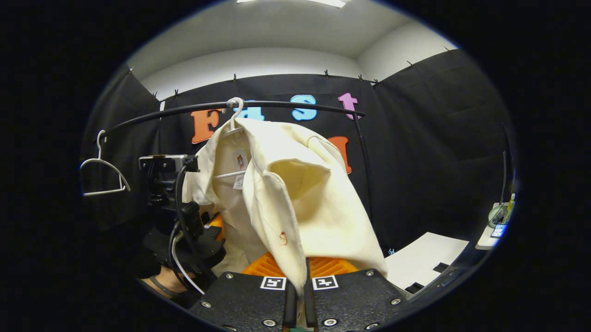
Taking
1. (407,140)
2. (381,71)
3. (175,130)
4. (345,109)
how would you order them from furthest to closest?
(381,71) → (407,140) → (175,130) → (345,109)

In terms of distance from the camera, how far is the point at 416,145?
99.0 centimetres

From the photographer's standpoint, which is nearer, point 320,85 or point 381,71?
point 320,85

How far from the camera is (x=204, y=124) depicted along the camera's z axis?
35.45 inches

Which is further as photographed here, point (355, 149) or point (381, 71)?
point (381, 71)

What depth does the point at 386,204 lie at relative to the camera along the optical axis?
1151 millimetres

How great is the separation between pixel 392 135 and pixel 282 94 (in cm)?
113.1

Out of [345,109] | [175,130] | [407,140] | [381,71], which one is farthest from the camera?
[381,71]

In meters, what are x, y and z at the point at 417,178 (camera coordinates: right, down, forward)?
(1.095, 0.095, 1.006)

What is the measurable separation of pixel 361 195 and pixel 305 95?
1.028 metres

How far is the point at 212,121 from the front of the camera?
917mm

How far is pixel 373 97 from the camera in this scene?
1.232m

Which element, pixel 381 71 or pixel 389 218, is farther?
pixel 381 71

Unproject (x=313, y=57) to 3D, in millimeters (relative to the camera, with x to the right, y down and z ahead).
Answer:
(253, -1870, 1573)

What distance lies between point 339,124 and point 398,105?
2.405 ft

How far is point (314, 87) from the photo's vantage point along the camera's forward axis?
111.0 centimetres

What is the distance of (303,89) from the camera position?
1092 millimetres

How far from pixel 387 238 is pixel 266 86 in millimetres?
1964

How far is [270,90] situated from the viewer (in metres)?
1.051

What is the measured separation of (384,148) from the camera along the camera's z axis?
3.914 feet

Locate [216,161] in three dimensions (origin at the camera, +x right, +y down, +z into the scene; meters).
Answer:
(-0.169, -0.020, 0.283)

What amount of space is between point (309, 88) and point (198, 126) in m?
0.969

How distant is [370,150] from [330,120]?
459 millimetres
